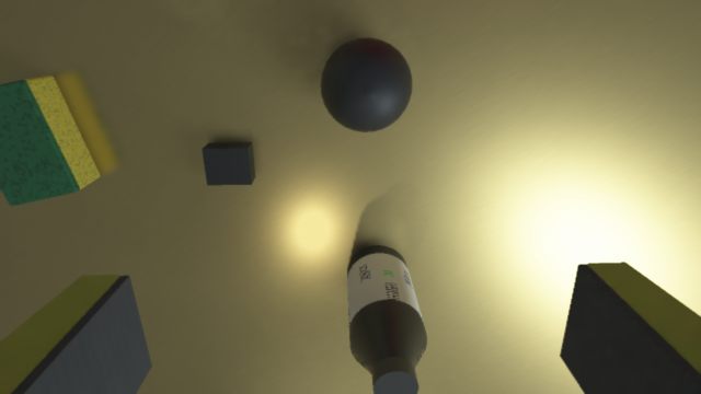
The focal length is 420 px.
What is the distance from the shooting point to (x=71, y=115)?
33.8 cm

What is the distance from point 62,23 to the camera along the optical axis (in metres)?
0.314

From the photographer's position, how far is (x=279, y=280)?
406 mm

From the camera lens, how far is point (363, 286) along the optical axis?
13.47 inches

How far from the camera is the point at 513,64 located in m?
0.335

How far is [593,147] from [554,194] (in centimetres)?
5.1

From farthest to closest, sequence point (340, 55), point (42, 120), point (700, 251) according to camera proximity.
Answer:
point (700, 251), point (42, 120), point (340, 55)

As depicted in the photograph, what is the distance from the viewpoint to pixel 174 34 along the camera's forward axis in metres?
0.320

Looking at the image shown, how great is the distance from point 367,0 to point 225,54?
117mm

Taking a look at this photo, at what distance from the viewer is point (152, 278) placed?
0.401 m

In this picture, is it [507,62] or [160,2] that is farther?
[507,62]

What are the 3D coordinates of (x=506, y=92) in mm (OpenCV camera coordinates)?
(128, -86, 344)

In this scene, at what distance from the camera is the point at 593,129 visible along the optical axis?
0.358 m

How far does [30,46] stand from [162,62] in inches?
3.88

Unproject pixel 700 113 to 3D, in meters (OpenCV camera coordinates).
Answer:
(0.296, -0.071, 0.355)

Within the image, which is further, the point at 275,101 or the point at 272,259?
the point at 272,259

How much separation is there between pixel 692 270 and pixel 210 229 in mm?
470
